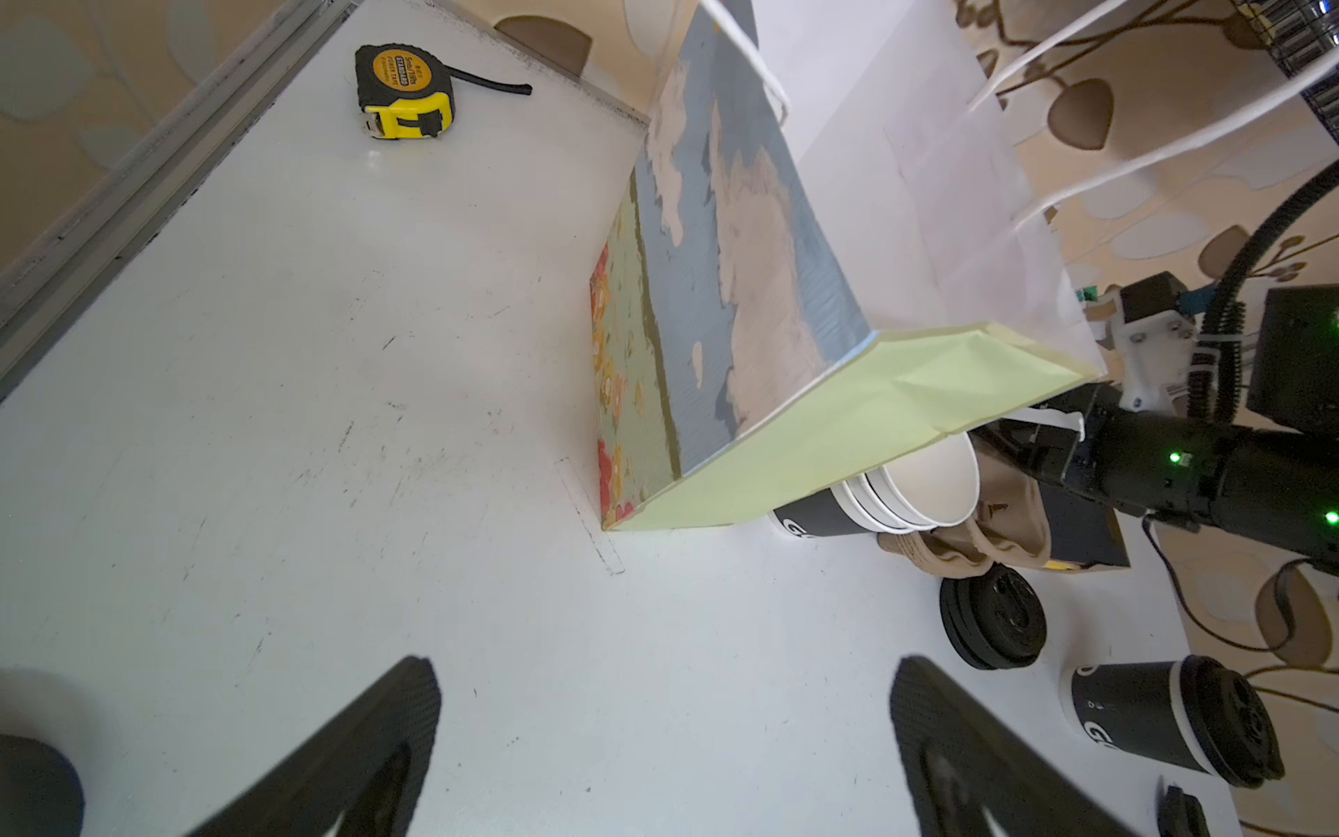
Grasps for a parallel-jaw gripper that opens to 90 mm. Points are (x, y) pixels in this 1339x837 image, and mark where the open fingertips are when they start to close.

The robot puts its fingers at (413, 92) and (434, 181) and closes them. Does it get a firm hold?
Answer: No

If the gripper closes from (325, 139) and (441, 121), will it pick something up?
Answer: No

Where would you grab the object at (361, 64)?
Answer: [[343, 102], [464, 110]]

